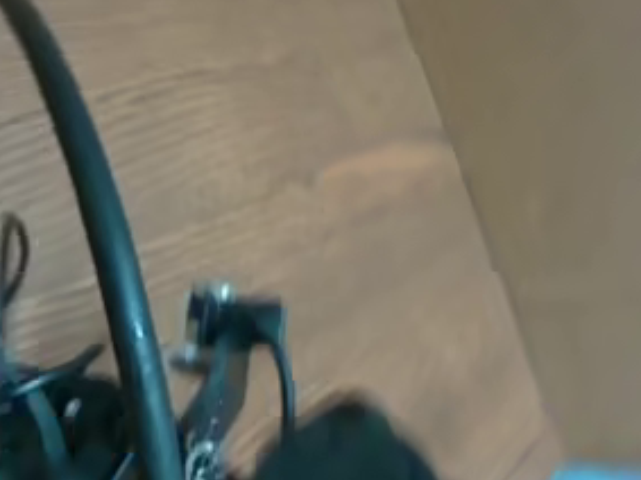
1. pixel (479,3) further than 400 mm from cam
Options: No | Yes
Yes
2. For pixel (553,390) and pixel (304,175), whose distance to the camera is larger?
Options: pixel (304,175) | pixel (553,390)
pixel (553,390)
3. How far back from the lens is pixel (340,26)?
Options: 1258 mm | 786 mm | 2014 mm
786 mm
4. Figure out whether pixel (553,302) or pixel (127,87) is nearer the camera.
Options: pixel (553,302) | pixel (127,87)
pixel (127,87)
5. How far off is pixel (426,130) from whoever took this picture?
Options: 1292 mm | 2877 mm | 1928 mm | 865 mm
865 mm
